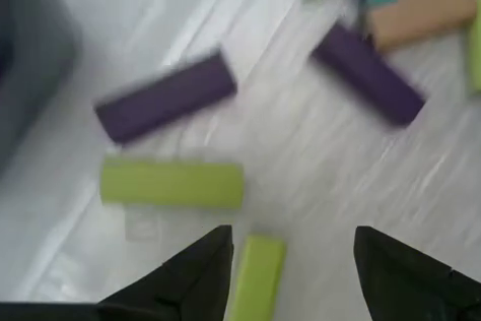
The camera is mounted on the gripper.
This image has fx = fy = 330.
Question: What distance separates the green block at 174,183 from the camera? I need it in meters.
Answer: Relative to the camera, the green block at 174,183 sits at a depth of 0.178 meters.

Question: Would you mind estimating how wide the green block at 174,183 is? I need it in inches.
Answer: Width-wise, the green block at 174,183 comes in at 0.9 inches.

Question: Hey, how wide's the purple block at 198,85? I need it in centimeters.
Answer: To fit around the purple block at 198,85, the fingers should spread 2.2 centimeters.

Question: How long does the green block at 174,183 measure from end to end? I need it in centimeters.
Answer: The length of the green block at 174,183 is about 7.6 centimeters.

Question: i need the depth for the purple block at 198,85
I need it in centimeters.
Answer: In this image, the depth of the purple block at 198,85 is roughly 18.0 centimeters.

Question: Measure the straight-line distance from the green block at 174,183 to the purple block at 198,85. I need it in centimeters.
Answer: Taking depth into account, the green block at 174,183 and the purple block at 198,85 are 5.5 centimeters apart.

